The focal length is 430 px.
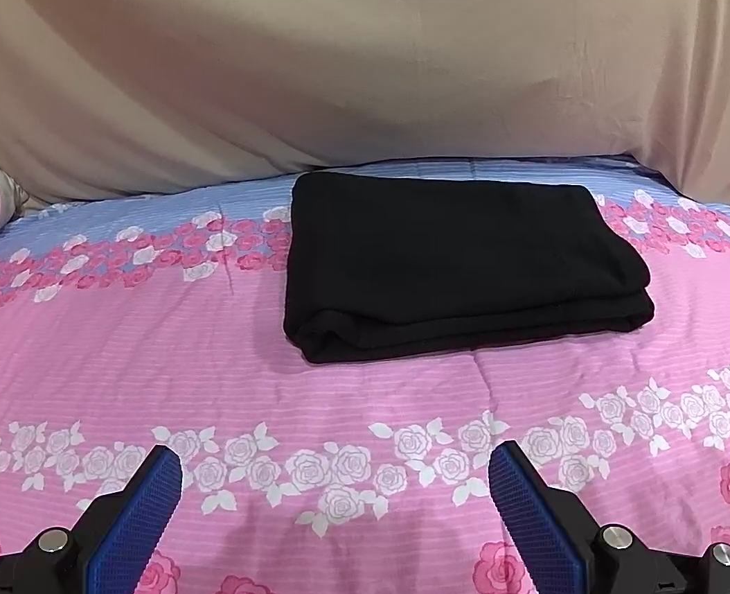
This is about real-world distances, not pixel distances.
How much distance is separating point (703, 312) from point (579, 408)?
22.1 cm

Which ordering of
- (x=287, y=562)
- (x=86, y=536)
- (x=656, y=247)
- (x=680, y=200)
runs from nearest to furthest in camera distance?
1. (x=86, y=536)
2. (x=287, y=562)
3. (x=656, y=247)
4. (x=680, y=200)

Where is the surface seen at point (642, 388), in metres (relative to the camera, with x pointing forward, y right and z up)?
(0.271, 0.212, -0.063)

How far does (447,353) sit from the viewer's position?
0.307 m

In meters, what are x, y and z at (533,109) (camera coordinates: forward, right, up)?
(0.440, 0.197, 0.220)

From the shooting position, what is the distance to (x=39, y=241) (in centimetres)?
48.9

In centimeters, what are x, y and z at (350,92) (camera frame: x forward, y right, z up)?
(41.5, -1.2, 21.5)

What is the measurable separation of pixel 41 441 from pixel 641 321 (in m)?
0.495

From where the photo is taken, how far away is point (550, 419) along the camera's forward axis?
256mm

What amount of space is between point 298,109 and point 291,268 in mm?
217

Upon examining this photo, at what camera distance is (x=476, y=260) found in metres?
0.321

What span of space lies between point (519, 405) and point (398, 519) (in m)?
0.114

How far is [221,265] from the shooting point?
40.8 cm

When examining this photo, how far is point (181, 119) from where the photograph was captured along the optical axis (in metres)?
0.455

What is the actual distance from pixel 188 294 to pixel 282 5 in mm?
292

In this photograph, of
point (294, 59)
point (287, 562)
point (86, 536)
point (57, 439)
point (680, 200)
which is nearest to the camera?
point (86, 536)

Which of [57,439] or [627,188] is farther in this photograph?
[627,188]

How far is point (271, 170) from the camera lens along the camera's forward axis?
536mm

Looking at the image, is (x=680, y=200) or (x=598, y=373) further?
(x=680, y=200)

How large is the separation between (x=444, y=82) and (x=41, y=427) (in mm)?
489

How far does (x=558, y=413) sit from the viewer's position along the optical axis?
26.0 cm

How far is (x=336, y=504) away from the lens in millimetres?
218

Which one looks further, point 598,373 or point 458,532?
point 598,373
